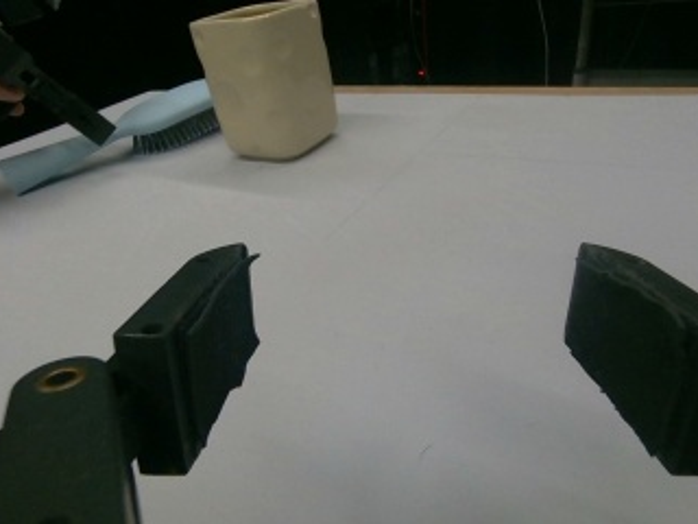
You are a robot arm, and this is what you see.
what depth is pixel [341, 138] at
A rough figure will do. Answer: approximately 16in
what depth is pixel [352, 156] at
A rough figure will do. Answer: approximately 15in
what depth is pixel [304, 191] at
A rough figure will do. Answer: approximately 13in
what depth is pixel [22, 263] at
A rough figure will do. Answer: approximately 12in
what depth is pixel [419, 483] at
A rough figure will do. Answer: approximately 6in
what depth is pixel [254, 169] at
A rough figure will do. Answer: approximately 15in
